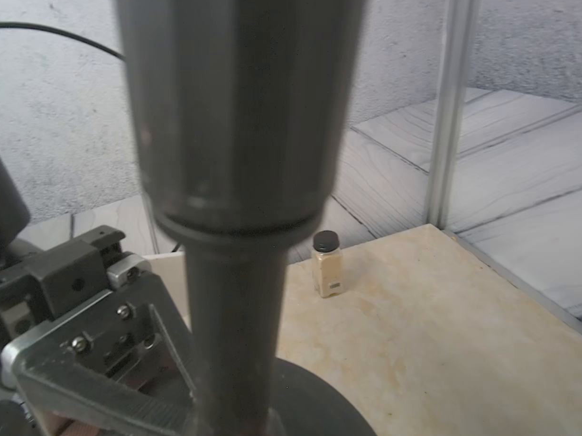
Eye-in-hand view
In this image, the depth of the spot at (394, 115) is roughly 632 mm.
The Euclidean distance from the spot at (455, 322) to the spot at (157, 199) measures 563 mm.
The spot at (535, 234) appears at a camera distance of 564 mm.
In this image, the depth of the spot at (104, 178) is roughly 484 mm.
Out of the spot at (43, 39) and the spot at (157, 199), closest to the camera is the spot at (157, 199).
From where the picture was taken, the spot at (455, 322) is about 519 mm away.
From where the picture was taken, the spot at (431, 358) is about 471 mm away.
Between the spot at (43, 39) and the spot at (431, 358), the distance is 662 mm.
